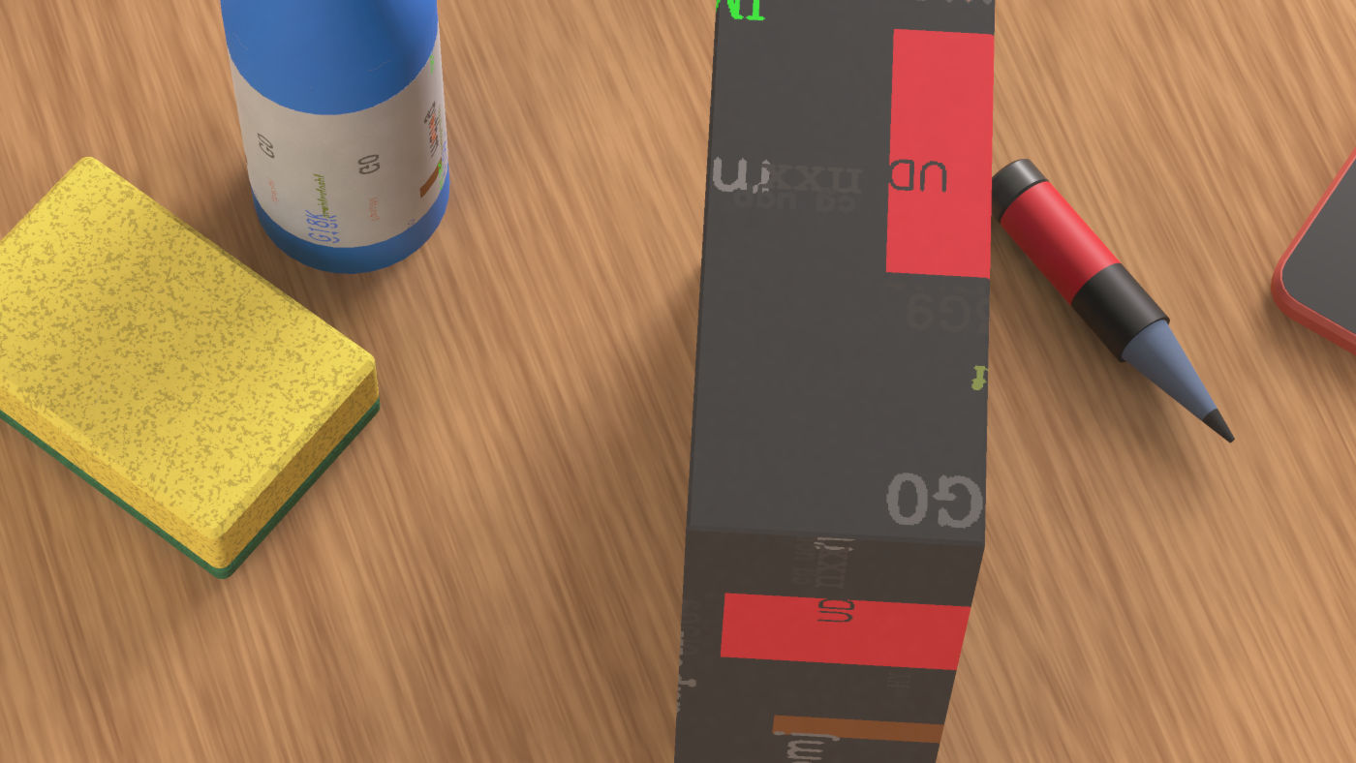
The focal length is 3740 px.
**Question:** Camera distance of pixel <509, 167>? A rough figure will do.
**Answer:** Approximately 40 inches

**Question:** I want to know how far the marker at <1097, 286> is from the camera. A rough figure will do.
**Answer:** Approximately 39 inches

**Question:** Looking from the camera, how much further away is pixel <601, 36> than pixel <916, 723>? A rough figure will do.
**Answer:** Approximately 7 inches

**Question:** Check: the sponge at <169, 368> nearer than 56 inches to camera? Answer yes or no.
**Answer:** Yes

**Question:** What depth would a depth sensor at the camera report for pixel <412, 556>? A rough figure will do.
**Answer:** Approximately 38 inches

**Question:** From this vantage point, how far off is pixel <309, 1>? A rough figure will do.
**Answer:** Approximately 35 inches

